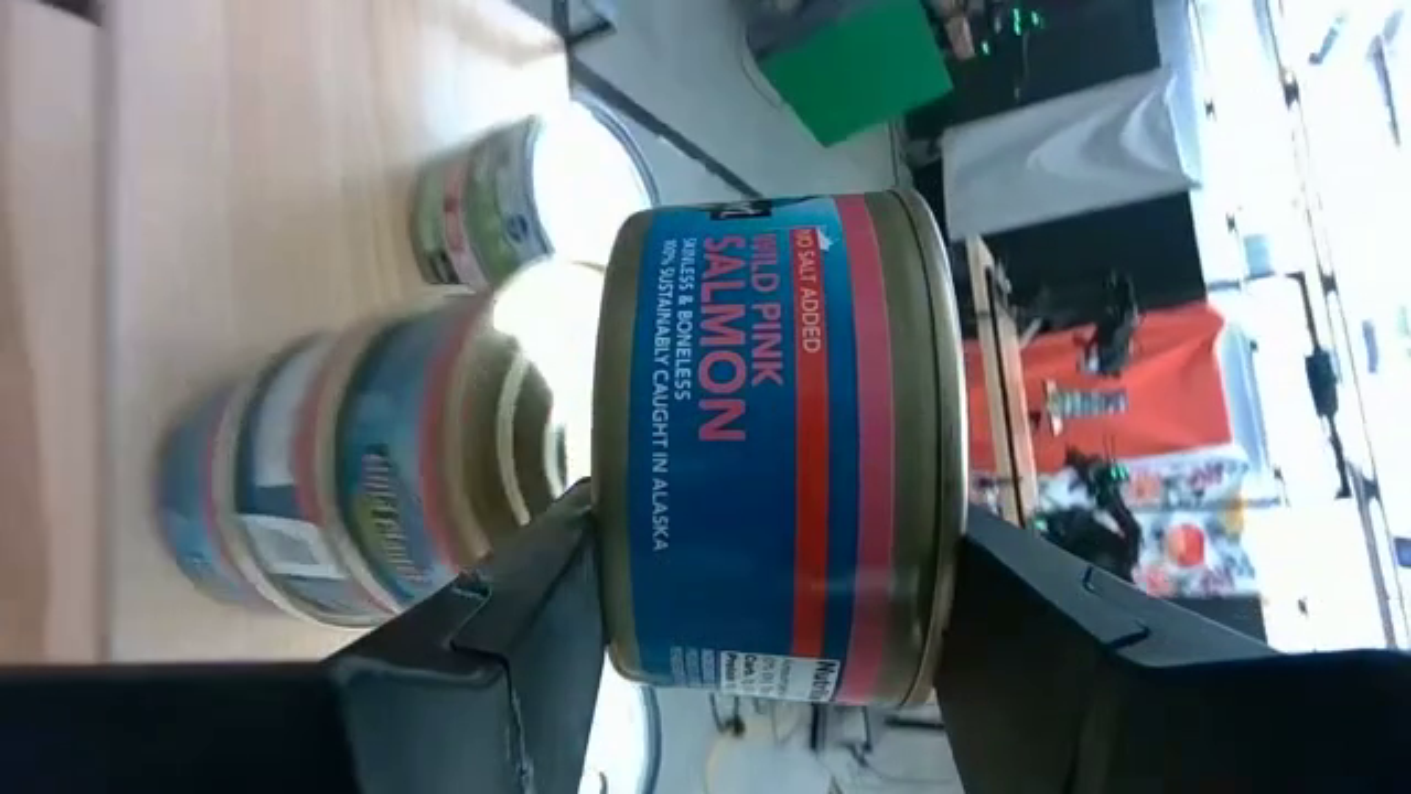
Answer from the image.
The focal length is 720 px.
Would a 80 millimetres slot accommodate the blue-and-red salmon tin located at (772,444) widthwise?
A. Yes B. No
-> A
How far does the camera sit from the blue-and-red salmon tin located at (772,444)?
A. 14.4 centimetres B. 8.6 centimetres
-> B
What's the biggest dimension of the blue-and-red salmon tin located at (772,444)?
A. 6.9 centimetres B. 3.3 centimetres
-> A
